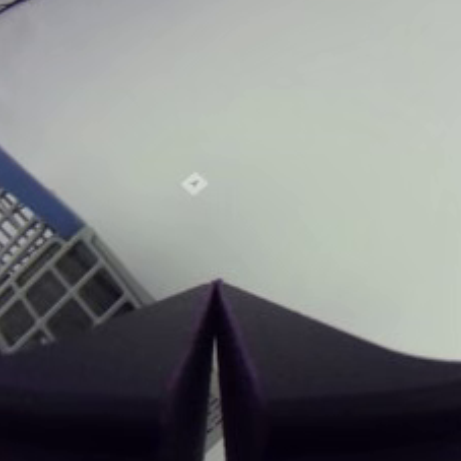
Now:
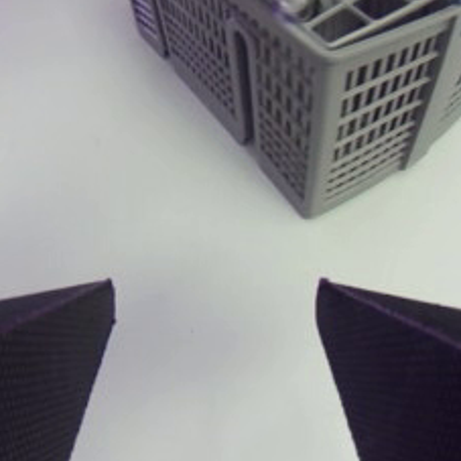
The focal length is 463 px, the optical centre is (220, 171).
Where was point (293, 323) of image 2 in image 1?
out of view
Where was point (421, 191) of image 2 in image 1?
out of view
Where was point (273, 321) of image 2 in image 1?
out of view
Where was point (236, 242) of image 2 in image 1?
out of view
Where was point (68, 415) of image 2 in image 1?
on the gripper
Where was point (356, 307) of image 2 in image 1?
on the gripper
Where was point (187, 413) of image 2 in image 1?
out of view
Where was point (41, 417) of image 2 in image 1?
on the gripper
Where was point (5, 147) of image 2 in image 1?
out of view
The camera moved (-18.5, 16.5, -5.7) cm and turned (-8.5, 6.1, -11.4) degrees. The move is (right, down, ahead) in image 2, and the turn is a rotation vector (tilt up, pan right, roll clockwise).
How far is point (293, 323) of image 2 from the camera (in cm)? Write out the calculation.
Match in image 1: out of view, so can't triangulate
Depth ≈ 21.0 cm
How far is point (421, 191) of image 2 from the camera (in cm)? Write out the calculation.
Match in image 1: out of view, so can't triangulate
Depth ≈ 24.3 cm
